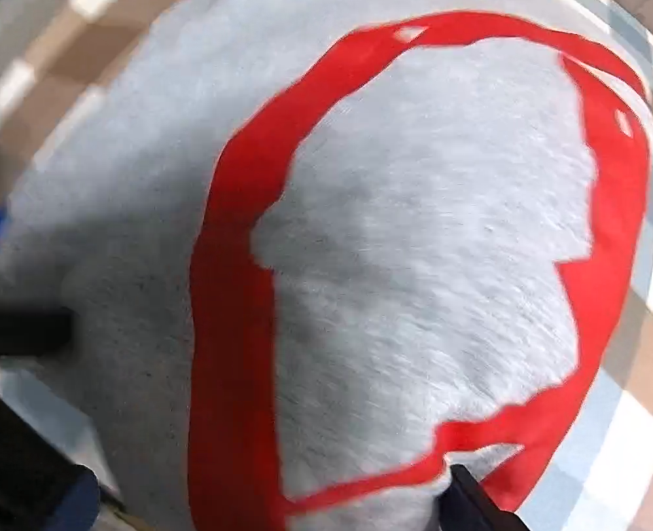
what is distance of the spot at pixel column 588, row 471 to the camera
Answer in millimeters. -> 197 mm
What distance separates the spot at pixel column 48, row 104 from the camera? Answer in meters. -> 0.214 m
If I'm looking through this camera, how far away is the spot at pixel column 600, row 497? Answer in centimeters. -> 19.2 cm
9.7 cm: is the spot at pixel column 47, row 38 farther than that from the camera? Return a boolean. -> true
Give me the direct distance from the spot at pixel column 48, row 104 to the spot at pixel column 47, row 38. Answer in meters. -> 0.084 m
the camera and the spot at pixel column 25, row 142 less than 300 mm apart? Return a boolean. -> true
